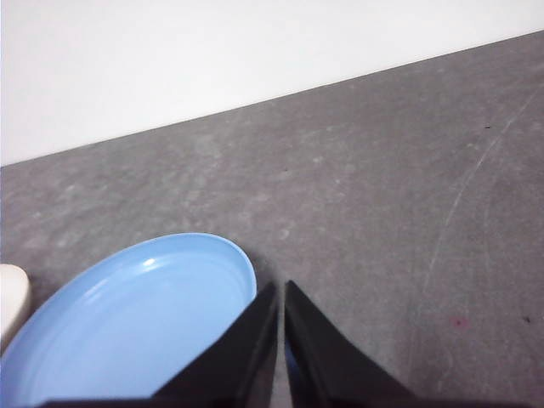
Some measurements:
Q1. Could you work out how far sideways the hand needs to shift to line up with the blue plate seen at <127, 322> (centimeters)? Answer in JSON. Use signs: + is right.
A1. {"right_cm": -12.3}

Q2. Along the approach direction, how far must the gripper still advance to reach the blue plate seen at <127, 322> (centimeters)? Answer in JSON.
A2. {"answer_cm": 15.3}

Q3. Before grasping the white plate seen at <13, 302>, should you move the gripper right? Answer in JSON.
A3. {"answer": false}

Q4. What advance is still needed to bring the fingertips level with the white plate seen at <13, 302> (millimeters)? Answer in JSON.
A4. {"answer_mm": 207}

